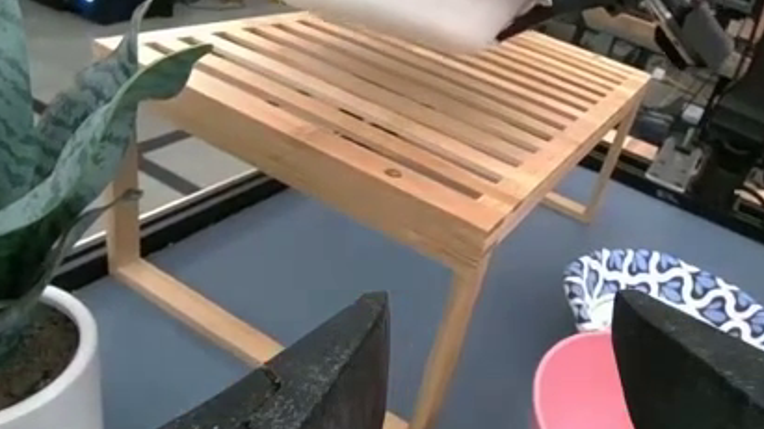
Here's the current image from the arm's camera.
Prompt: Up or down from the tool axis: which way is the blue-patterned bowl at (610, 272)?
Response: down

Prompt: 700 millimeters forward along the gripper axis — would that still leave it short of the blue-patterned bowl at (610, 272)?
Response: no

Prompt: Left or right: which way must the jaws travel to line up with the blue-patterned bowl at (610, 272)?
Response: right

